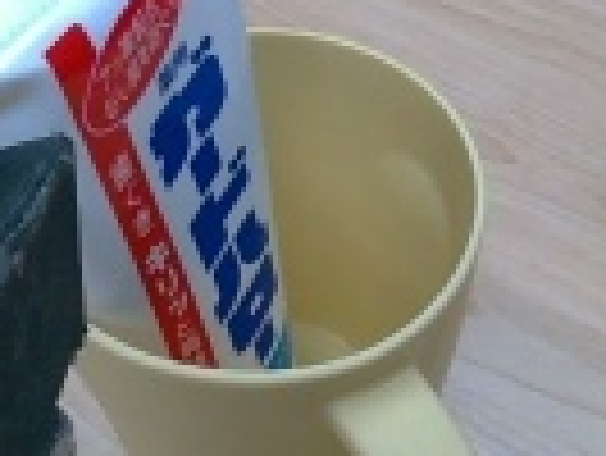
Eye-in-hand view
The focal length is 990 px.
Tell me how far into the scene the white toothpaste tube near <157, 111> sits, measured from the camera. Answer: 0.146 meters
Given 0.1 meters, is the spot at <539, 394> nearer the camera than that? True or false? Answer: false
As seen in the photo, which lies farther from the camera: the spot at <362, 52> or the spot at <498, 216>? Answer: the spot at <498, 216>
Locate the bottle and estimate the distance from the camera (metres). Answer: The camera can't see the bottle from here.
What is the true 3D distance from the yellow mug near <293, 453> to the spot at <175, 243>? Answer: 0.043 meters
